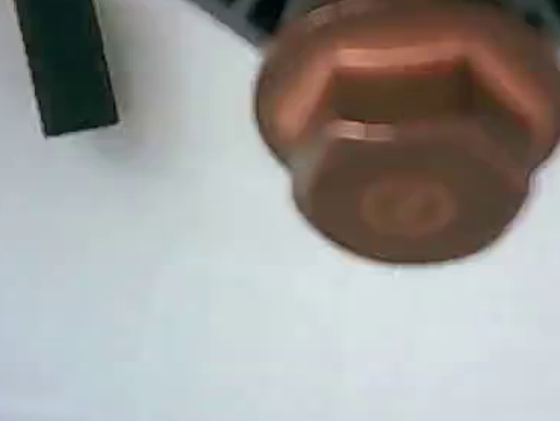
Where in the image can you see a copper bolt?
(409, 118)

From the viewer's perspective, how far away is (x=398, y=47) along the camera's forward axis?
6.7 cm

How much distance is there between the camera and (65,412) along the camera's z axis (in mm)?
288

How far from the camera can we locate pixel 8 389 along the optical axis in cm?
28.1

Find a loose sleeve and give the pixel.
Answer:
(65,58)

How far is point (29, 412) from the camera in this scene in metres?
0.283
